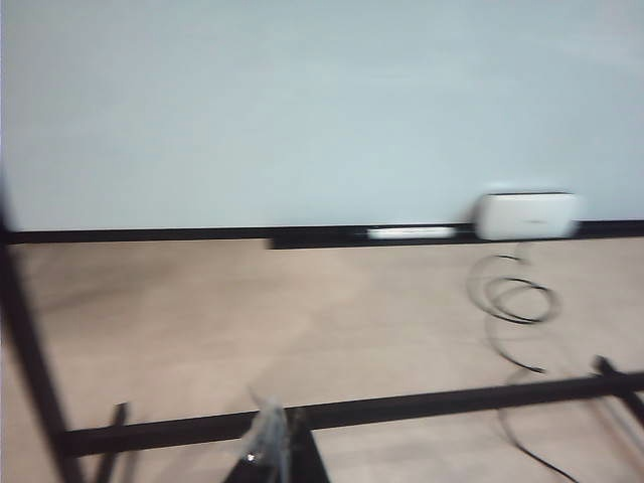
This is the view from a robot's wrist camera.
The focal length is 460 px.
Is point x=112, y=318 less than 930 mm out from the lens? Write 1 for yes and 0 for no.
0
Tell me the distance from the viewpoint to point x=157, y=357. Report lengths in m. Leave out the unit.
1.309
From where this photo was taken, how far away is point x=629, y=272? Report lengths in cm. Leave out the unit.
181.2
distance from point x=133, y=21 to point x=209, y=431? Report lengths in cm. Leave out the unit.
60.0
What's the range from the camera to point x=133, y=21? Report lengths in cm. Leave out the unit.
44.1
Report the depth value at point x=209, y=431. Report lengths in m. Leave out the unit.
0.744
